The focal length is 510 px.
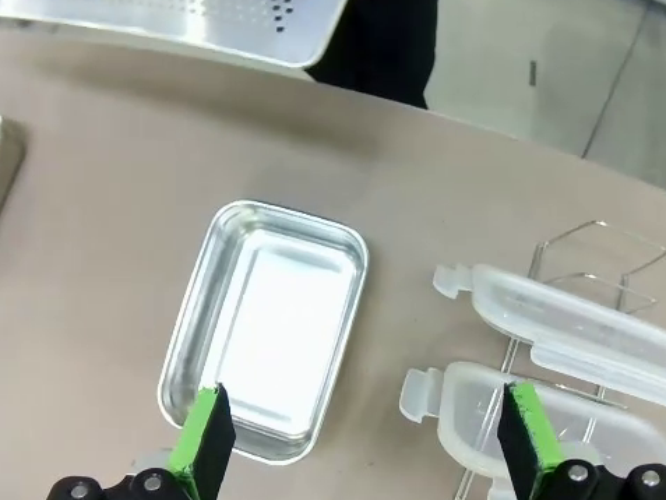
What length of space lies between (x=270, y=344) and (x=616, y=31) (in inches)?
61.99

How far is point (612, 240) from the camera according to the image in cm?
40.1

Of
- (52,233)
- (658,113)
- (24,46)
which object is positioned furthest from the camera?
(658,113)

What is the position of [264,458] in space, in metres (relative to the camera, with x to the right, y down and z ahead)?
(-0.054, 0.166, 0.377)

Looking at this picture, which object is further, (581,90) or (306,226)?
(581,90)

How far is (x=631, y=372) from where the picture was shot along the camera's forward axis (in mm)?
225

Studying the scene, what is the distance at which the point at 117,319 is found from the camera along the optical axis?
1.423ft

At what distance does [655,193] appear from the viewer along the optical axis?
15.91 inches

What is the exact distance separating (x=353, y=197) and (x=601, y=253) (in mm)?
224

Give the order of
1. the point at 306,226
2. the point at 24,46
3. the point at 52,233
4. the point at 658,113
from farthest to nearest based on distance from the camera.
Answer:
the point at 658,113, the point at 24,46, the point at 52,233, the point at 306,226

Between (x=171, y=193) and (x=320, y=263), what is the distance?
0.510 ft

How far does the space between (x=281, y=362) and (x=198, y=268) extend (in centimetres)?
10.4

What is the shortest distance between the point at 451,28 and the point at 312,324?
1.307 meters

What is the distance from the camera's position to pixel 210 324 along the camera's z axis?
0.418 m

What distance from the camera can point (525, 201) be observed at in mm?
416

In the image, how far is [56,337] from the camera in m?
0.437

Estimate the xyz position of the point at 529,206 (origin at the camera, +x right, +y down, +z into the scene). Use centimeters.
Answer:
(17.0, -3.7, 41.5)

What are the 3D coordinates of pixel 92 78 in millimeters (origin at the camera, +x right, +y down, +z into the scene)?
(-262, -185, 487)

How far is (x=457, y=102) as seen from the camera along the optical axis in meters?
1.376

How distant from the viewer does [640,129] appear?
4.265 ft

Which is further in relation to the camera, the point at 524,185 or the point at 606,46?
the point at 606,46

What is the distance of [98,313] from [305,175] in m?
0.231

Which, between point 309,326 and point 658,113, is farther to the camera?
point 658,113
